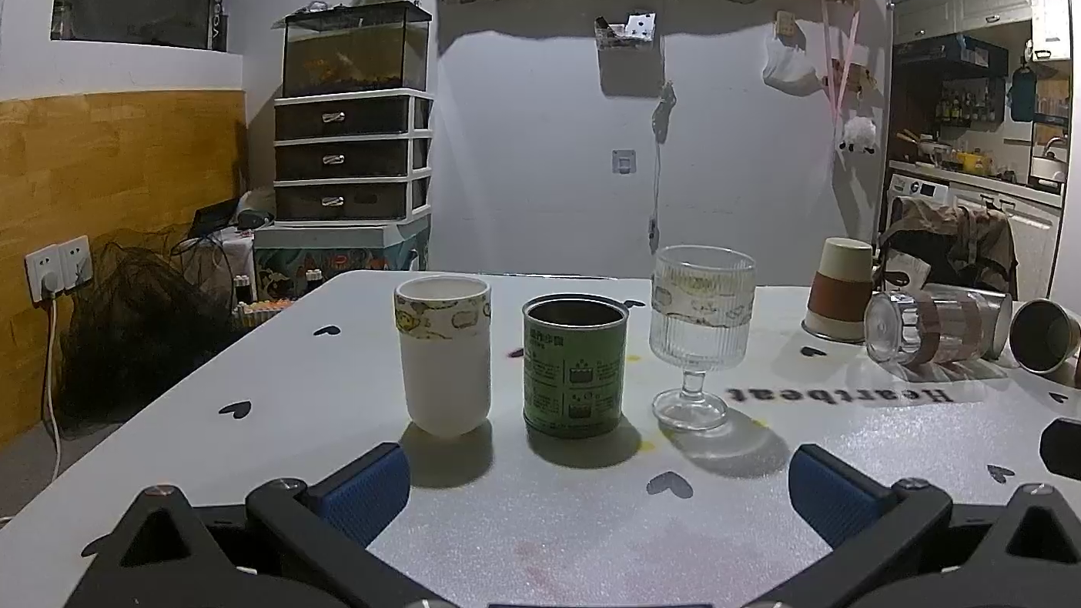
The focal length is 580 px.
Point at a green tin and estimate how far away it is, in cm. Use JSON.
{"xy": [574, 365], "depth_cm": 37.9}
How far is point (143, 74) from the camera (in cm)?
85.3
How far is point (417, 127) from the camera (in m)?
1.177
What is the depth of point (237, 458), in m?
0.329
